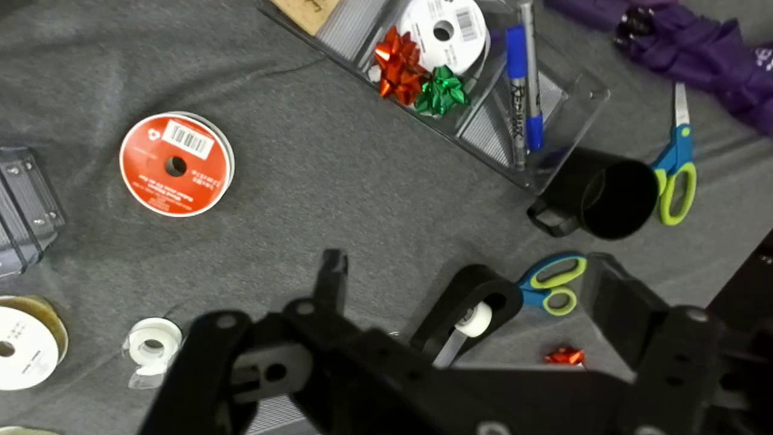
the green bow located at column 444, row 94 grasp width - 4.8 cm
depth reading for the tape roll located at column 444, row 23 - 42.4 cm
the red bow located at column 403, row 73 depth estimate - 40.5 cm
